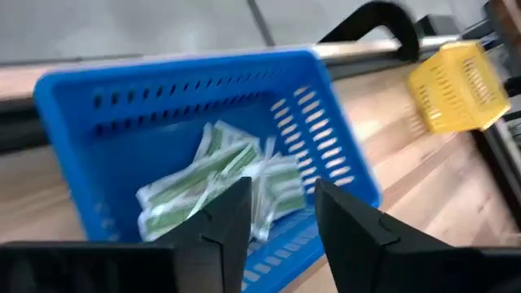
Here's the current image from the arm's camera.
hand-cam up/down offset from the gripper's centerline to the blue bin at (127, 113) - up 2.6 centimetres
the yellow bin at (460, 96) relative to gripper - right 23.2 centimetres, up 0.6 centimetres, forward 22.7 centimetres
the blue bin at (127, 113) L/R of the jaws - left
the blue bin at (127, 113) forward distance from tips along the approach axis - 3.9 centimetres
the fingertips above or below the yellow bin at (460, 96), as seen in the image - below
